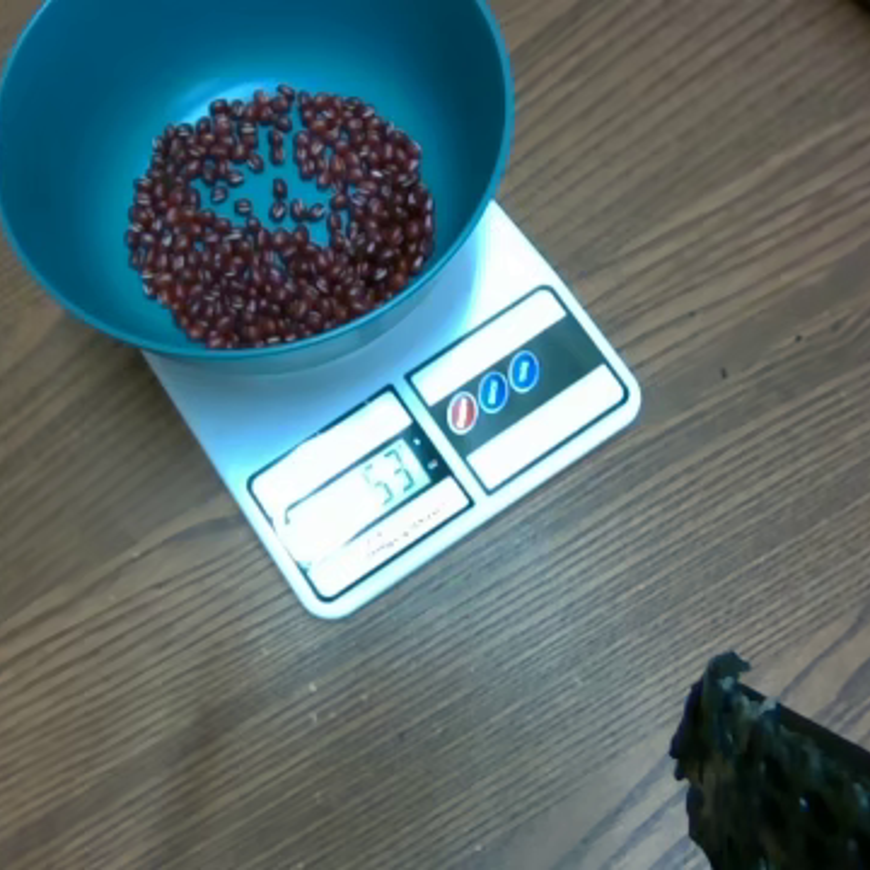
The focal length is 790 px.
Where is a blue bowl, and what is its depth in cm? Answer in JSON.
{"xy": [119, 68], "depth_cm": 29.1}
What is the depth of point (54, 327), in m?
0.348
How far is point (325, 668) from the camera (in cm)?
29.8
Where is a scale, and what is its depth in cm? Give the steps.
Pixel: (373, 448)
Edges: (232, 494), (564, 283)
Size in pixels = √((564 − 232)² + (494 − 283)²) = 393 px
True size ≈ 15.3 cm
Depth = focal length × true size ÷ size in pixels = 790 × 15.3 ÷ 393 = 30.8 cm
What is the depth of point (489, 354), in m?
0.303
